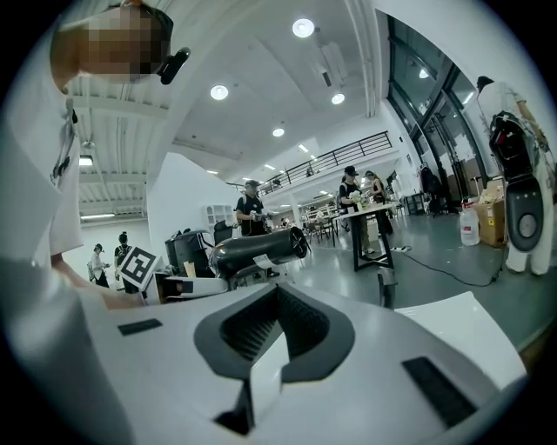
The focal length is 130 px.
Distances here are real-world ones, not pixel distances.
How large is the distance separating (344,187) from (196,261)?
2845mm

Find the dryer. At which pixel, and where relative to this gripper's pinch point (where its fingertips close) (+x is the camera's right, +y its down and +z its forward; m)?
(256, 247), offset (-0.029, -0.007, 0.084)

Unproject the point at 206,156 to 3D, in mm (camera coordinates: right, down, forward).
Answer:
(-4312, -3581, 6649)

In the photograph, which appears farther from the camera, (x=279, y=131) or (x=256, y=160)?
(x=256, y=160)

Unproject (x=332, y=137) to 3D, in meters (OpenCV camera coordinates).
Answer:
(2.648, -4.039, 5.781)

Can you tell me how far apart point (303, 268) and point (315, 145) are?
722.2 centimetres

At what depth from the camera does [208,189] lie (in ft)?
12.606

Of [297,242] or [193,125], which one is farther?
[193,125]

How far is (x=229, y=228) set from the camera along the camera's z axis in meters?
2.248

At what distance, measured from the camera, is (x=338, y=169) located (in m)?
5.372

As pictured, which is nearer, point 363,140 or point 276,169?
point 363,140

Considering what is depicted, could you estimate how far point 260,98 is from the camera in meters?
4.129

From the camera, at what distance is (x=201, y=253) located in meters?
2.111

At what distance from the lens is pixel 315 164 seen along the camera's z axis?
6.594m

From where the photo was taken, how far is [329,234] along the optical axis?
4.716 m

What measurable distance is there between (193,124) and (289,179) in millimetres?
5491

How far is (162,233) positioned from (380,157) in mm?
7561

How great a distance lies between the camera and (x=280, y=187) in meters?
7.301
